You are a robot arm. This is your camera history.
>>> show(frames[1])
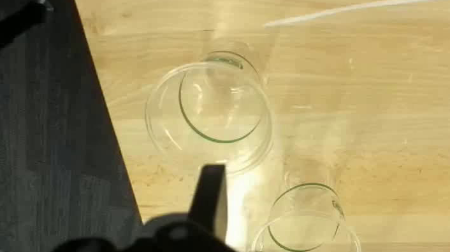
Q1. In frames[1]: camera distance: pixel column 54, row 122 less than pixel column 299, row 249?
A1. No

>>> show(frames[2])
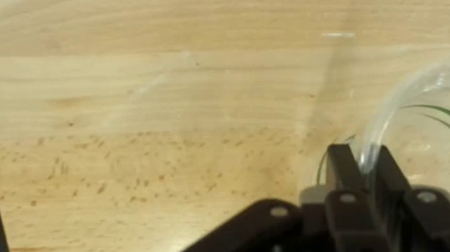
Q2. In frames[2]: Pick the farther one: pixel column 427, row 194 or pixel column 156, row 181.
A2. pixel column 156, row 181

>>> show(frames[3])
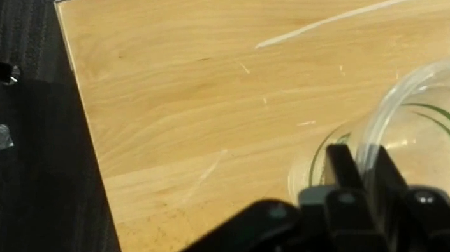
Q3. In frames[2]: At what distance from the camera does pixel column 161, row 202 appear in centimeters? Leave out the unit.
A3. 26.5

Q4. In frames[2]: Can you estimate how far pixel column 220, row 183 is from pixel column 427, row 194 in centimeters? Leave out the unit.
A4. 15.3

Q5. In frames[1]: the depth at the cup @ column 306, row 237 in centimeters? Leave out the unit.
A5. 49.2

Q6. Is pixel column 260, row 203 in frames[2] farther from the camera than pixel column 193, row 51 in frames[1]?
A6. No

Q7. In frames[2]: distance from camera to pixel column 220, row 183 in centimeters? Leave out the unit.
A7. 26.0

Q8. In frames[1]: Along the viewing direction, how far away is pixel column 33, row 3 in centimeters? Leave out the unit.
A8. 129.9

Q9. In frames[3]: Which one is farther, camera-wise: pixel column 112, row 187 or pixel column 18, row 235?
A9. pixel column 18, row 235

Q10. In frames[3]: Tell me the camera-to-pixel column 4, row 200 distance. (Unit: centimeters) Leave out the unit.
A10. 122.8

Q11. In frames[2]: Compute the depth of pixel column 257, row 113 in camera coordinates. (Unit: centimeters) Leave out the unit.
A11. 25.0

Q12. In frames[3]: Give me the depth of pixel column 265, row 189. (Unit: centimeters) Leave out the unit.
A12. 42.5

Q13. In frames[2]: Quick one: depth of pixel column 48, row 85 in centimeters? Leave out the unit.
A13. 25.4

